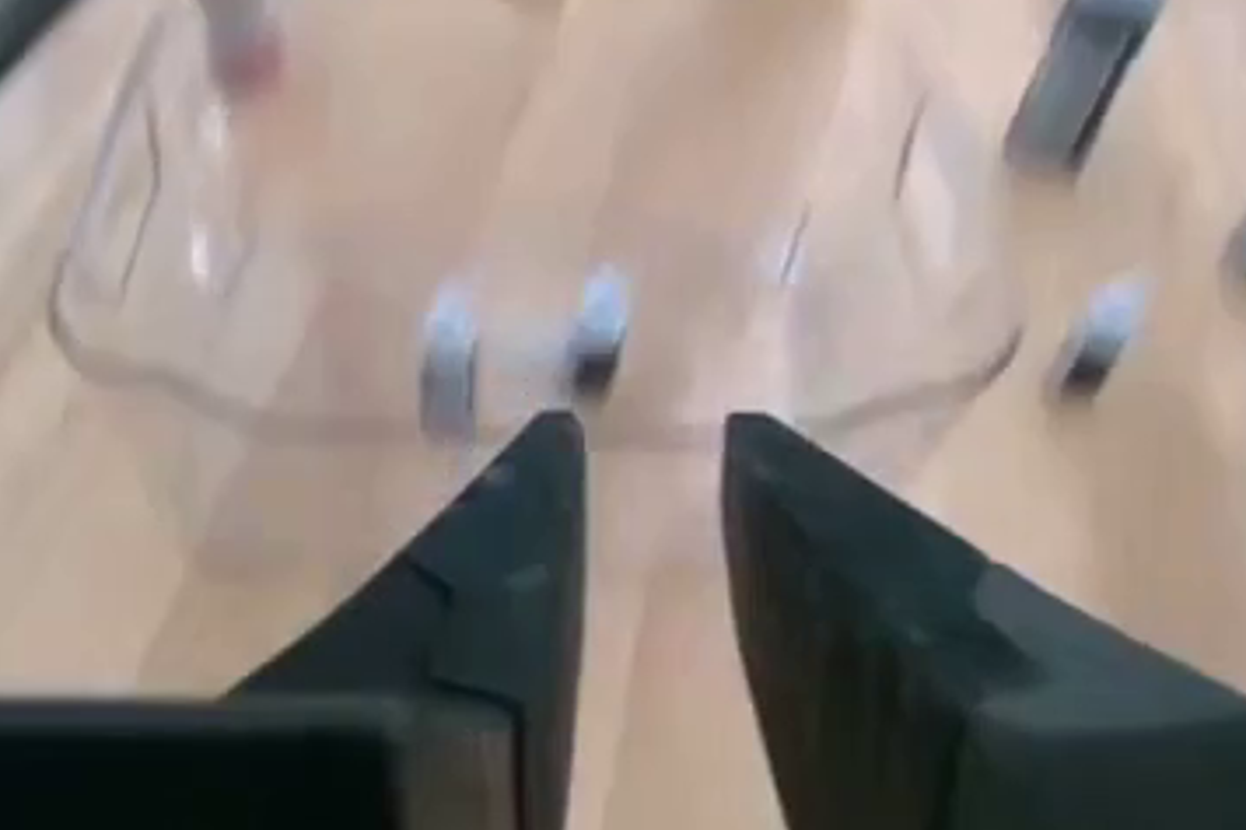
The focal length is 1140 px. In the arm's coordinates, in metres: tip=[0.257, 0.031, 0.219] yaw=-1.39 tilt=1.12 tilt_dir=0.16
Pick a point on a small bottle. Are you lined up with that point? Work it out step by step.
Small bottle: at (1114, 1)
Spot straight below the gripper: below the image
Gap right in the image ≈ 0.221 m
Gap up in the image ≈ 0.321 m
Image right, in the arm's axes = (cos(yaw), sin(yaw)) = (cos(-1.39), sin(-1.39)) = (0.180, -0.984)
Image up, in the arm's axes = (-sin(yaw), cos(yaw)) = (0.984, 0.180)
Move = gap right × image right + gap up × image up = 0.221 × (0.180, -0.984) + 0.321 × (0.984, 0.180) = (0.356, -0.160) m
New position = tip + move = (0.257, 0.031) + (0.356, -0.160) = (0.613, -0.129) m
Length of the move = √(0.356² + (-0.160)²) = 0.390 m
Lined up (within 0.02 m)? 0.390 ≥ 0.02, so no
